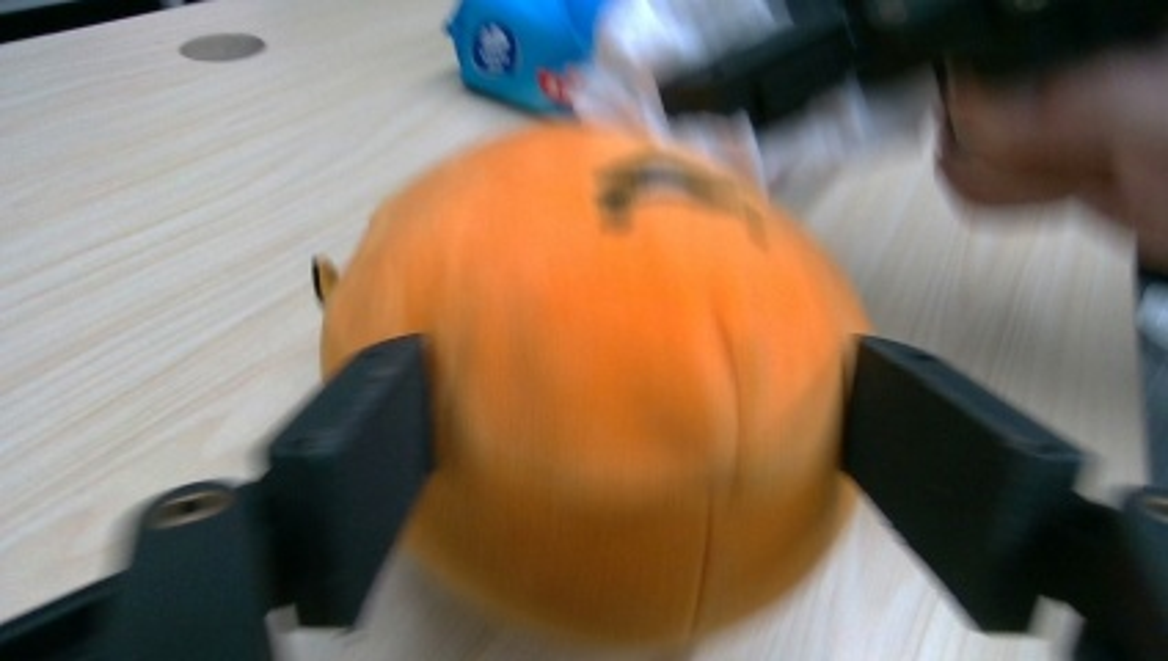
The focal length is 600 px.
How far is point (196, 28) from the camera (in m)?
0.397
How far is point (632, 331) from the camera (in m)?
0.083
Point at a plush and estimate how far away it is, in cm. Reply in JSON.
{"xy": [593, 373], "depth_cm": 8.3}
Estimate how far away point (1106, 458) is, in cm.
20.3
